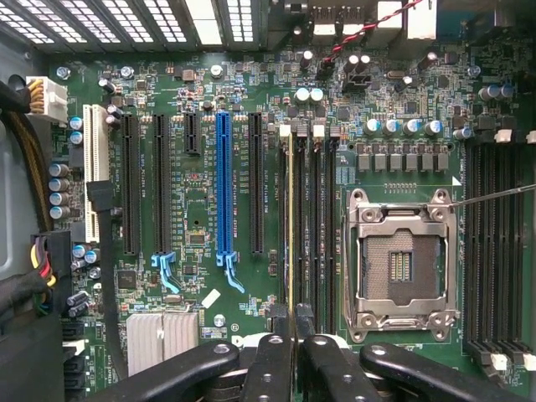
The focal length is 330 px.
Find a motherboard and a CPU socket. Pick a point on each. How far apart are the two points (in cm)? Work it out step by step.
Motherboard: pixel (276, 179), depth ≈ 21.7 cm
CPU socket: pixel (399, 260), depth ≈ 21.7 cm
Gap in the image plane ≈ 9.6 cm
Depth gap = 21.7 − 21.7 = 0.0 cm
Total distance = √(gap in the image plane² + depth gap²) = √(9.6² + 0.0²) = 9.6 cm
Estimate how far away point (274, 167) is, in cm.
21.6
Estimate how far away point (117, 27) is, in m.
0.183
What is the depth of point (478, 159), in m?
0.216
